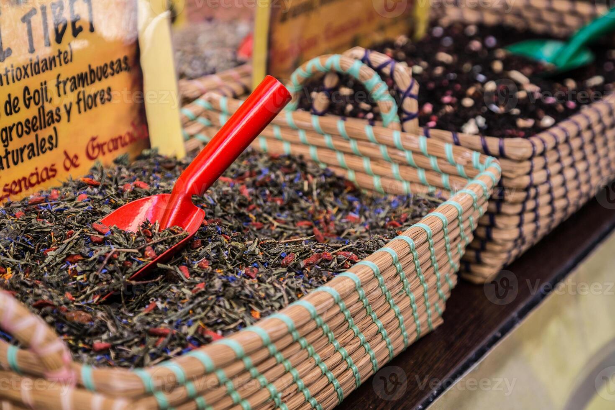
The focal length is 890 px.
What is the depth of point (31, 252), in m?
0.603
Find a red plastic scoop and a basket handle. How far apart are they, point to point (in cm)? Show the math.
Red plastic scoop: at (202, 170), depth ~ 63.1 cm
Basket handle: at (353, 71), depth ~ 70.9 cm
Gap across the image ~ 13.8 cm
Depth gap = 70.9 - 63.1 = 7.8 cm
Distance = sqrt(gap across the image**2 + depth gap**2) = sqrt(13.8**2 + 7.8**2) = 15.9 cm
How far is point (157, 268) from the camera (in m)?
0.595
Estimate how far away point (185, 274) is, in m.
0.586
